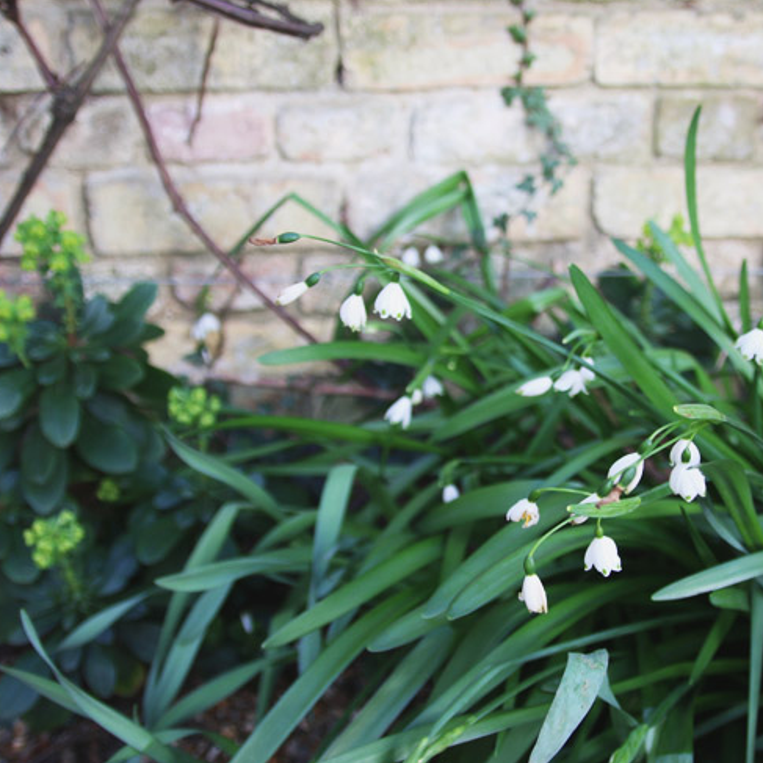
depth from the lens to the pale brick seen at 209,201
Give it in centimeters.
Around 90.9 centimeters.
